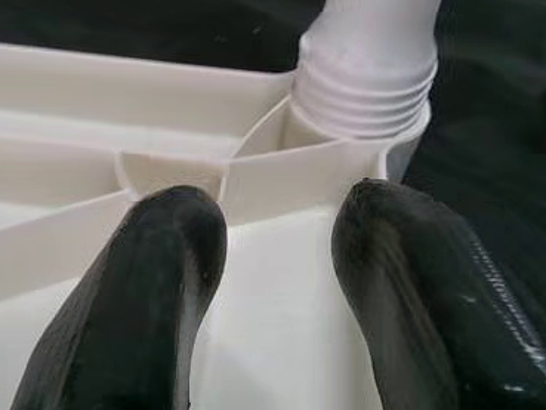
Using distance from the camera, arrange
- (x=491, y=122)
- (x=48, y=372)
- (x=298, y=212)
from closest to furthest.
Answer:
(x=48, y=372), (x=298, y=212), (x=491, y=122)

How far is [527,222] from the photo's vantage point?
0.228 metres

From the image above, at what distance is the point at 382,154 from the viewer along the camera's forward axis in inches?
8.07

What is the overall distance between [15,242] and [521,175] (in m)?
0.189

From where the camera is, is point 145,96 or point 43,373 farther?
point 145,96

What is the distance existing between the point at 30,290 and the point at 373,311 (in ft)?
0.387

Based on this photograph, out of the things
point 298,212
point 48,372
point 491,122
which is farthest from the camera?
point 491,122

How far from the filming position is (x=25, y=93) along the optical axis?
0.219 m

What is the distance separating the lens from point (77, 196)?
0.194 m

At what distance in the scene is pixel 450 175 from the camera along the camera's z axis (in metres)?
0.236

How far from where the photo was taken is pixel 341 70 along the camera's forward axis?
20.1cm

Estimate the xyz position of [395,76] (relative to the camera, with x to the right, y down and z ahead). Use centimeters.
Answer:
(4.0, -4.3, 20.1)

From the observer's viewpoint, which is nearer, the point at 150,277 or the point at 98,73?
the point at 150,277

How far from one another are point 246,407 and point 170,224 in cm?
8.3

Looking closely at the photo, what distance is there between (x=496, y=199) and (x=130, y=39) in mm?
170

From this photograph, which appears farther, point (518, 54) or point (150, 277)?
point (518, 54)

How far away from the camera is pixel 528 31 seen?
32.6 cm

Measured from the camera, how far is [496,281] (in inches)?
2.65

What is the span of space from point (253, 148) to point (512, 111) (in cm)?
13.5

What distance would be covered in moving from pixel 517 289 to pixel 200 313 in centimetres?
4.3

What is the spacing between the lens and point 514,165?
0.248m

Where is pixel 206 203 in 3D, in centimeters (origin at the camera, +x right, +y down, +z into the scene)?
(-1.0, 0.0, 9.2)

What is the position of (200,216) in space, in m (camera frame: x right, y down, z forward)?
(-0.011, 0.002, 0.087)
